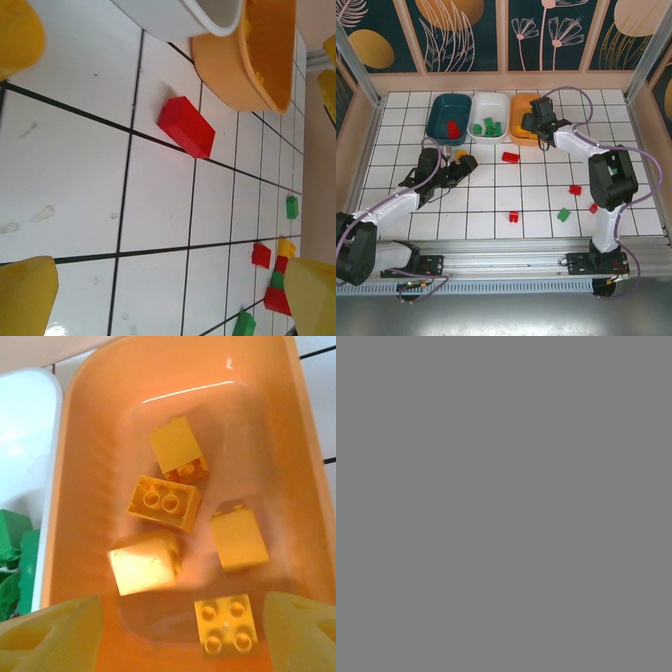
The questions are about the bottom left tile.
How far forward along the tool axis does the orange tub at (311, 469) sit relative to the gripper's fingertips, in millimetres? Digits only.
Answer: 68
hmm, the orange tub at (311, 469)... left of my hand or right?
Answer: right
